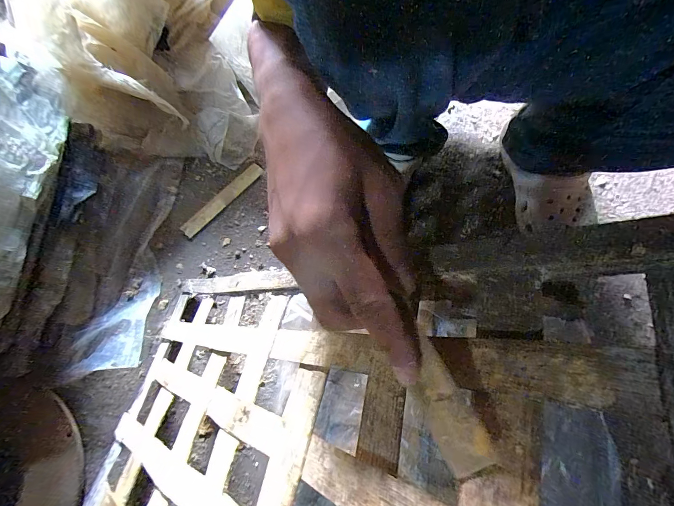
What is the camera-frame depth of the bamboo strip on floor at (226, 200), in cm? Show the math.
Opposite edges: (184, 234), (259, 166)
Actual size parallel to the image plane ≈ 17.0 cm
Apparent size = √((259 − 184)² + (234 − 166)²) = 101 px
Focal length ≈ 330 px
Distance from the camera = focal length × actual size / apparent size = 330 × 17.0 / 101 = 55.5 cm
